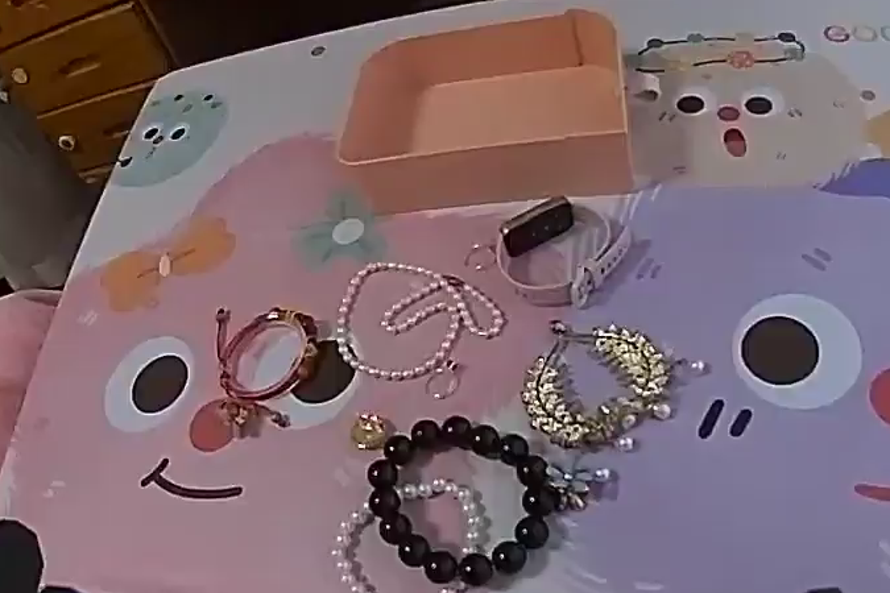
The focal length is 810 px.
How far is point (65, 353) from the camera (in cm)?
52.4
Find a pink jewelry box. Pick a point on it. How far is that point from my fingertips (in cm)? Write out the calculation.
Where the fingertips would meet: at (448, 580), depth ≈ 12.9 cm
Pink jewelry box: at (506, 107), depth ≈ 52.8 cm
Forward = object depth − fingertip depth = 52.8 − 12.9 = 39.9 cm
Right of the fingertips ≈ 4.3 cm
Down from the fingertips ≈ -20.6 cm
Straight-line distance = √(forward² + right² + down²) = √(39.9² + 4.3² + (-20.6)²) = 45.1 cm
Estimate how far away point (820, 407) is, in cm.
35.6
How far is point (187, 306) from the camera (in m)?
0.511
